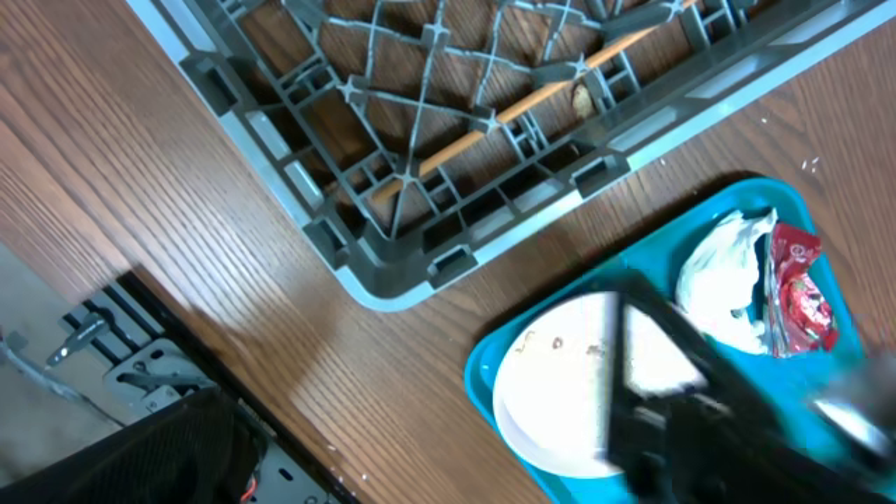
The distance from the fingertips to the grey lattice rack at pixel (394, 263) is 20.6 centimeters.
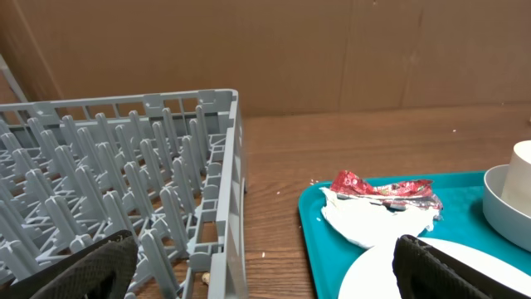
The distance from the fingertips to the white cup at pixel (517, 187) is 31.0 centimeters.
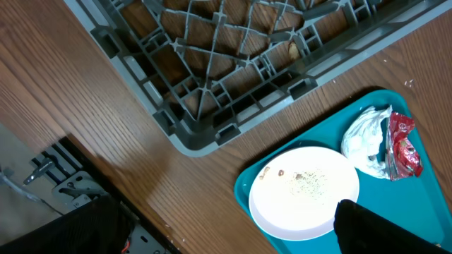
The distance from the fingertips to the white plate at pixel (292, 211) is 35.4 centimeters.
